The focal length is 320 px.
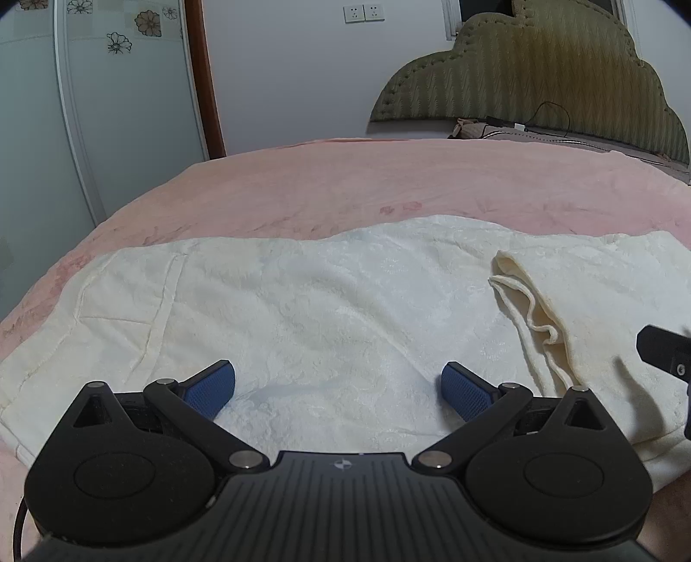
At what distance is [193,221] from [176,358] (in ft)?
0.913

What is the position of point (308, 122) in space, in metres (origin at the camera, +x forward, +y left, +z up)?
(1.425, 0.167, 0.828)

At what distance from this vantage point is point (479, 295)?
0.192 m

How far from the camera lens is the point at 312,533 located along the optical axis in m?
0.044

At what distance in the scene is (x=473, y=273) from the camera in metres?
0.208

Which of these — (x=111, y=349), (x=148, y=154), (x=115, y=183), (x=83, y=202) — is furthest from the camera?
(x=148, y=154)

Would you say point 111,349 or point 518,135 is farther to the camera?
point 518,135

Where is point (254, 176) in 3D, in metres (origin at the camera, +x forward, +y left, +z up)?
(0.526, 0.153, 0.201)

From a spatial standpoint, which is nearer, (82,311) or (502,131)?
(82,311)

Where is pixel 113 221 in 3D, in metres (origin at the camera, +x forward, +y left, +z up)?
(0.424, 0.375, 0.115)

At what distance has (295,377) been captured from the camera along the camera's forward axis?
5.94 inches

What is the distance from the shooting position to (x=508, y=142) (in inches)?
25.84

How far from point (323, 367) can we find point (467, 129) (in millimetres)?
1380

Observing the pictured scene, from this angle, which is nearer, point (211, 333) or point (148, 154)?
point (211, 333)

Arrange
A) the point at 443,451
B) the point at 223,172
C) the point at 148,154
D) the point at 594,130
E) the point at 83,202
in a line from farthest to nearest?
the point at 594,130, the point at 148,154, the point at 83,202, the point at 223,172, the point at 443,451

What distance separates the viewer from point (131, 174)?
90.7 cm

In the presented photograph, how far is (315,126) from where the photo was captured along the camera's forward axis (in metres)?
1.434

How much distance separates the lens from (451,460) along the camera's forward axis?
62 mm

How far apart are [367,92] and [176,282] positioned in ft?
4.773

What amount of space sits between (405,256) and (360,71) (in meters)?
1.435

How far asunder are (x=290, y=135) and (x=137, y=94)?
31.55 inches

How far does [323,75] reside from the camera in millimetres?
1281

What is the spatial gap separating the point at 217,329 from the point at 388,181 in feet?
1.196
